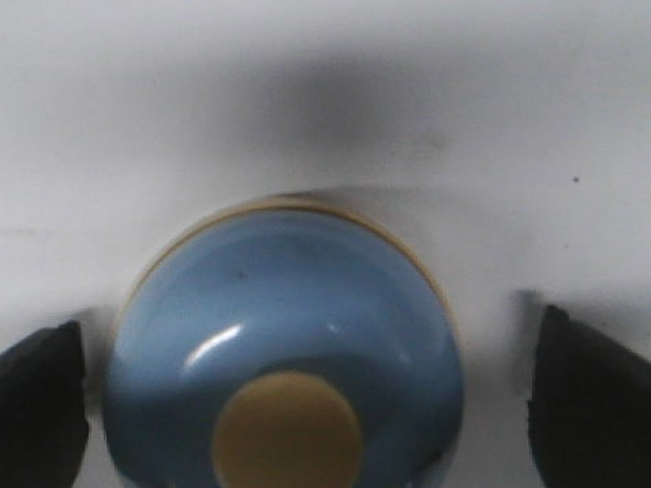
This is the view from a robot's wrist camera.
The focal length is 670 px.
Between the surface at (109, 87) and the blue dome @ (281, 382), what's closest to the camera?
Looks like the blue dome @ (281, 382).
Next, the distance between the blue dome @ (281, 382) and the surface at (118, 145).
Just about 63 millimeters.
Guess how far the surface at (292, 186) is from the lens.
The depth is 131 millimeters.
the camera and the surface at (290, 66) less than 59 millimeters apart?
no
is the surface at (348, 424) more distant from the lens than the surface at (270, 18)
no
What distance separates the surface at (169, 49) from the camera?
That's 127 millimeters.
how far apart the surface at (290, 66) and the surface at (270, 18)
~10 millimeters
